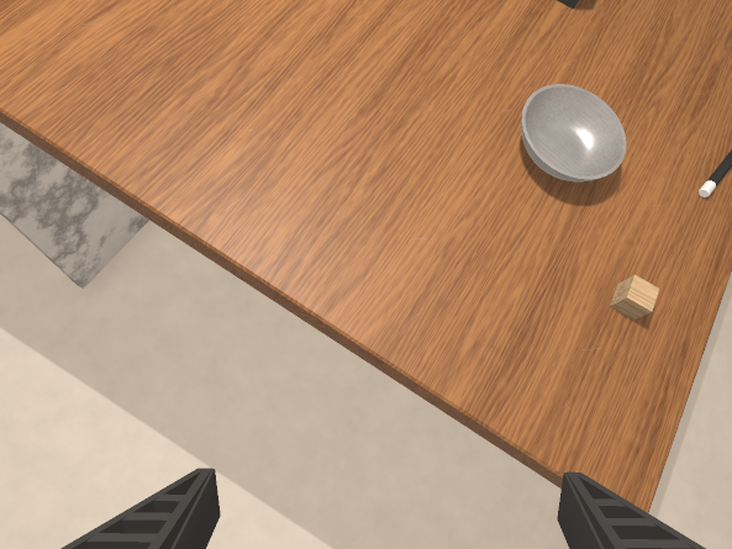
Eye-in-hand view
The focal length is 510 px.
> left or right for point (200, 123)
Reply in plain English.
For point (200, 123), it's left.
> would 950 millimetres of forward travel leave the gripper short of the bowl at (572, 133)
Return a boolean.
False
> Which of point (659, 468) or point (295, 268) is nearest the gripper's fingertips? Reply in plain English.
Go with point (295, 268).
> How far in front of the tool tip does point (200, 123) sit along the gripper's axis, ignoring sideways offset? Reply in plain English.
Approx. 322 millimetres.
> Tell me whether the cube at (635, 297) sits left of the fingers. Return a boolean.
False
